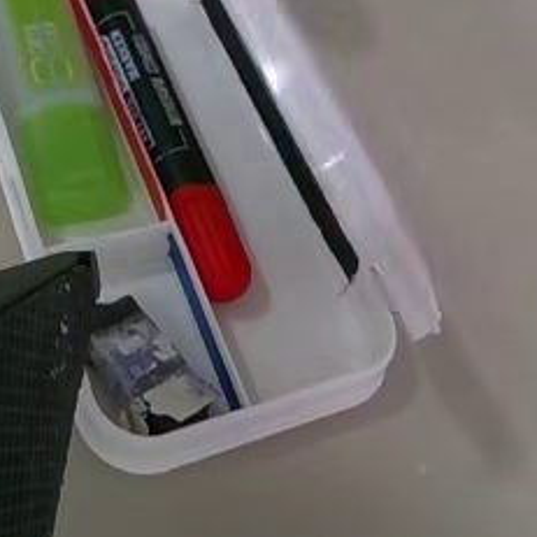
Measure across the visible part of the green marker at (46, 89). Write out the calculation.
Actual size ~ 2.5 cm
Edge pixels: (14, 96), (94, 79)
Size in pixels = sqrt((94 - 14)**2 + (96 - 79)**2) = 82 px
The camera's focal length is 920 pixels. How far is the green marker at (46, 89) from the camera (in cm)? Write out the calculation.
Depth = focal length * actual size / size in pixels = 920 * 2.5 / 82 = 28.0 cm
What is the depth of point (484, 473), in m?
0.25
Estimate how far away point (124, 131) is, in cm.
28.1
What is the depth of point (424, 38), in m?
0.36
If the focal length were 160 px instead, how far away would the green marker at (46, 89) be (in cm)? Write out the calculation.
Depth = focal length * actual size / size in pixels = 160 * 2.5 / 82 = 4.9 cm
